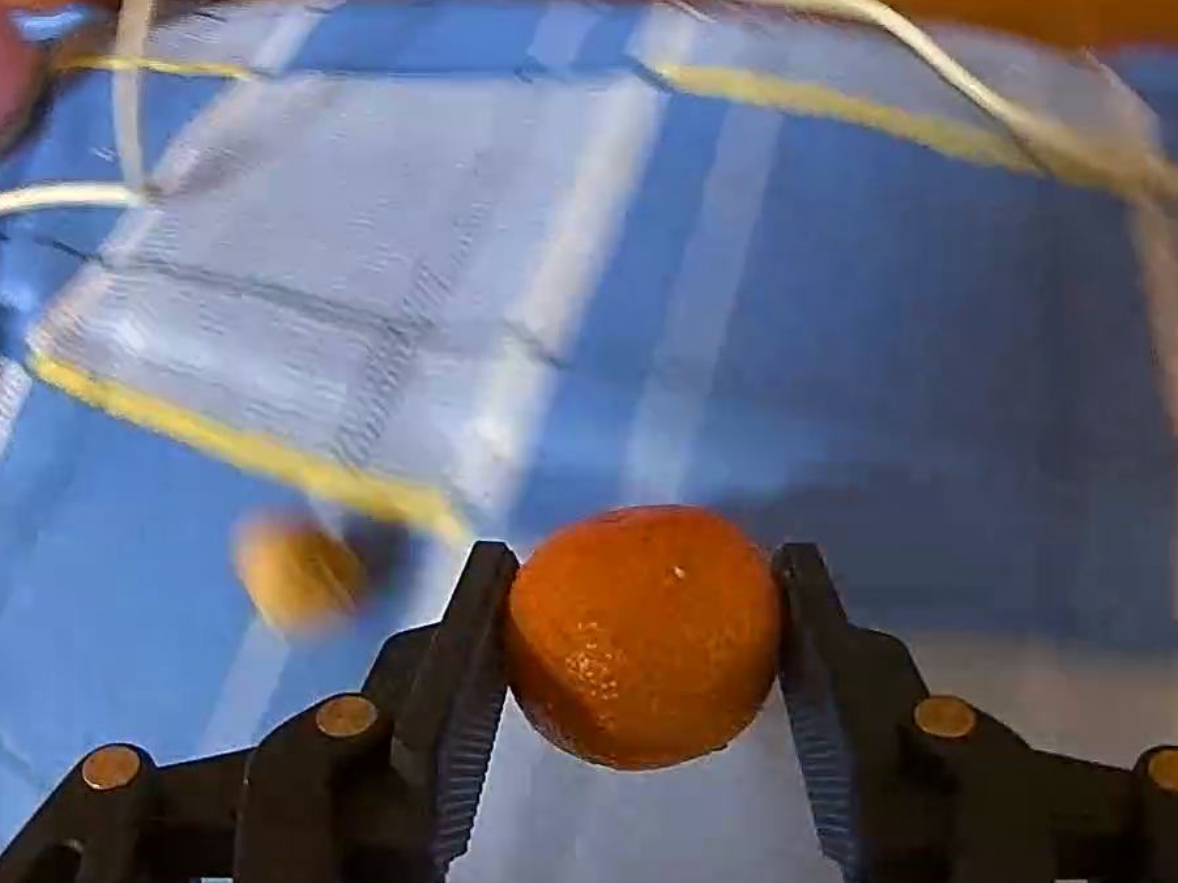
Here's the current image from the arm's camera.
**Question:** To head to the small orange fruit near 641,619, should the blue checked cloth near 489,265 move down or up in the image?
**Answer:** down

**Question:** depth check: moving the blue checked cloth near 489,265 to the small orange fruit near 641,619, does it go closer to the camera or farther from it?
**Answer:** closer

**Question:** Does the small orange fruit near 641,619 have a width larger than 20 millimeters?
**Answer:** Yes.

